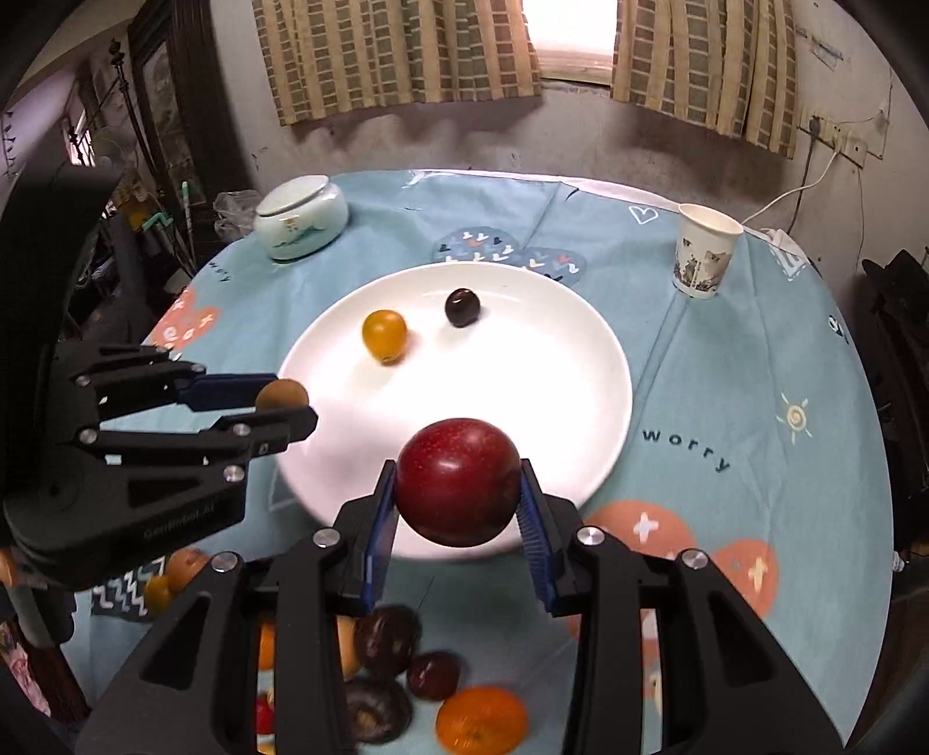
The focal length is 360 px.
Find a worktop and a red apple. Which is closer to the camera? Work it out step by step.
Worktop: pixel (755, 407), depth ~ 21.3 cm
Red apple: pixel (459, 482), depth ~ 9.4 cm
Compare the depths: 9.4 < 21.3
Answer: red apple
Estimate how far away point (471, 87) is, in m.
0.659
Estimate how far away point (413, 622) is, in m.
0.159
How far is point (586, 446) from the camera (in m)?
0.208
